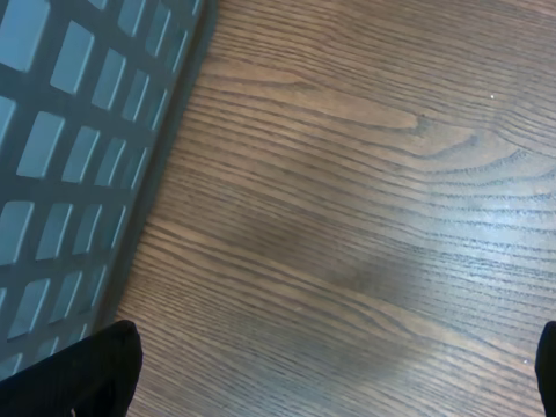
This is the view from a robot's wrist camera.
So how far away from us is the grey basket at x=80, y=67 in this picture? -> 147 millimeters
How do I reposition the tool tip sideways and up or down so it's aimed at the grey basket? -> 99 millimeters to the left, then 58 millimeters up
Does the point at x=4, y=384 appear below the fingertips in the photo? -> yes
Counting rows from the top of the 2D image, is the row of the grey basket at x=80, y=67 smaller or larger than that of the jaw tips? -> smaller
